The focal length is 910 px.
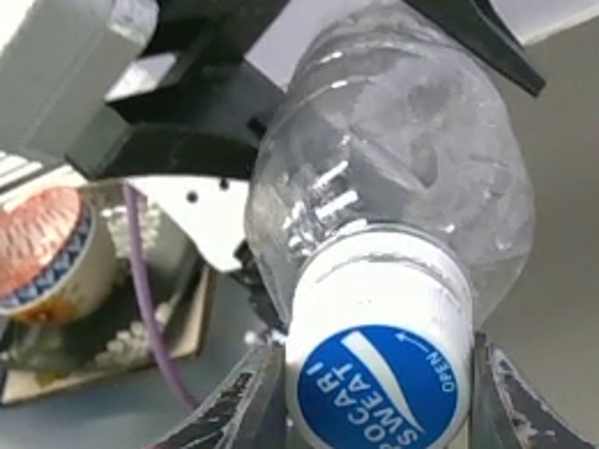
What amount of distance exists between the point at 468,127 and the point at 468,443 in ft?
0.269

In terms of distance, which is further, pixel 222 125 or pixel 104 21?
pixel 222 125

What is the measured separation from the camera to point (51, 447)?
75.3cm

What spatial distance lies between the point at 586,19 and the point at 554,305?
26.6 cm

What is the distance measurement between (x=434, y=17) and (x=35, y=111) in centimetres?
11.9

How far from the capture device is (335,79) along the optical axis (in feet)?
0.599

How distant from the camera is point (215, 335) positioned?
0.717 m

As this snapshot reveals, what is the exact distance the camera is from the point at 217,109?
0.854ft

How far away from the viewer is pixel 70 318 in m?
0.773

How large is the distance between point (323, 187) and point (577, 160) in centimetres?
51.0

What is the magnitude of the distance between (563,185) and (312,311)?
53.2 centimetres

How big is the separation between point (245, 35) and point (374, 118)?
0.336ft

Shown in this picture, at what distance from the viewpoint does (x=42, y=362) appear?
77.2cm

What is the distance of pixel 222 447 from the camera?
0.325 feet

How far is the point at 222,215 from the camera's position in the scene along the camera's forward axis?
518 millimetres

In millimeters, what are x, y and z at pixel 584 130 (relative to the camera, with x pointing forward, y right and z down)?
(651, 211, -70)

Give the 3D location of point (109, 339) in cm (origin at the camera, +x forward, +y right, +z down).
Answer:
(75.4, -15.2, 9.4)

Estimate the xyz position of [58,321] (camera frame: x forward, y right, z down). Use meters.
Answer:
(0.773, -0.197, 0.080)

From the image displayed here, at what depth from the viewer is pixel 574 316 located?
56.7cm
